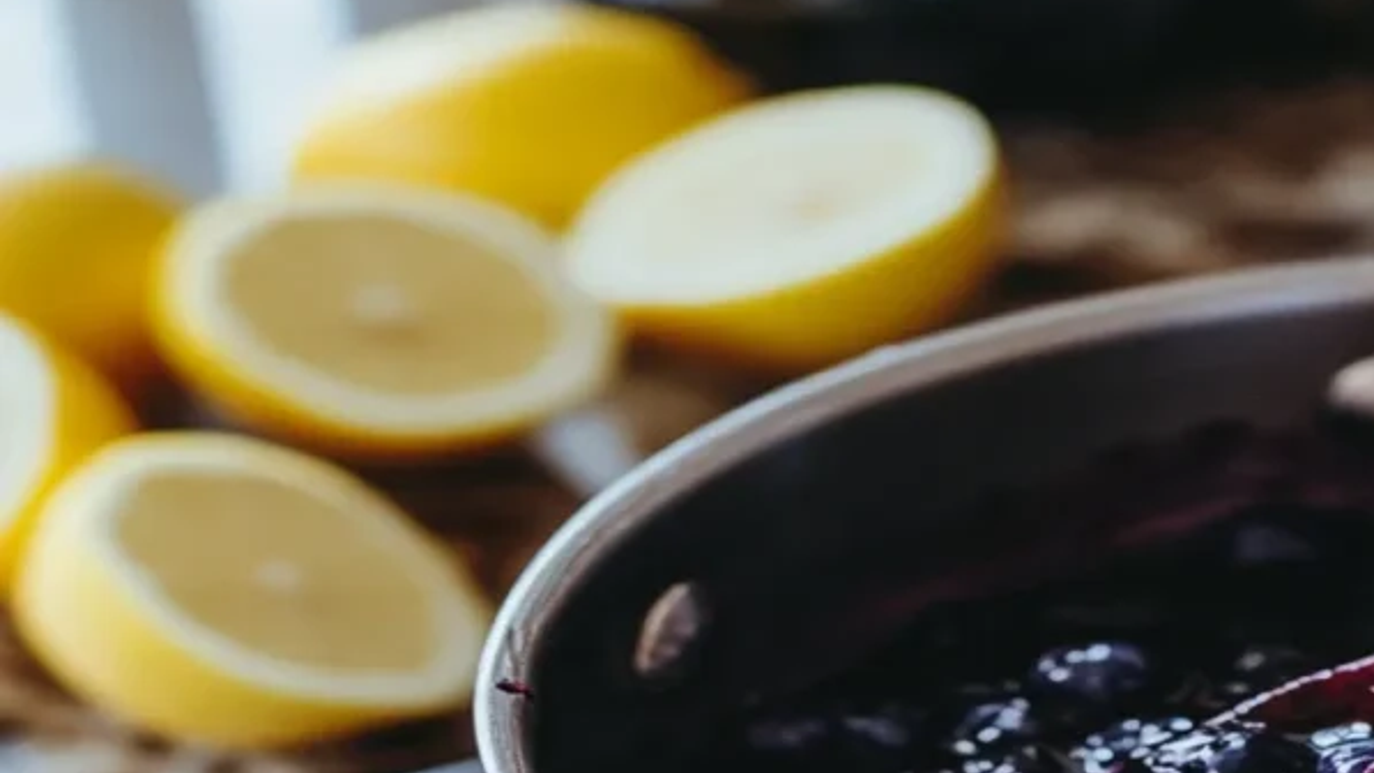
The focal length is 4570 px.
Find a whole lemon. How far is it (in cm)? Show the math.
Location: (509, 104)
Opposite edges: (298, 136), (742, 81)
Apparent size = √((742 − 298)² + (136 − 81)²) = 447 px
Actual size ≈ 6.2 cm
Distance from the camera = focal length × actual size ÷ apparent size = 4570 × 6.2 ÷ 447 = 63.4 cm
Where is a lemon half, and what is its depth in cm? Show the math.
Location: (376, 318)
Opposite edges: (159, 291), (611, 346)
Apparent size = √((611 − 159)² + (346 − 291)²) = 455 px
Actual size ≈ 5.8 cm
Distance from the camera = focal length × actual size ÷ apparent size = 4570 × 5.8 ÷ 455 = 58.3 cm
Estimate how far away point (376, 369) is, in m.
0.578
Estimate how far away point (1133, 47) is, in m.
0.687
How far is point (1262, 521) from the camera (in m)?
0.508
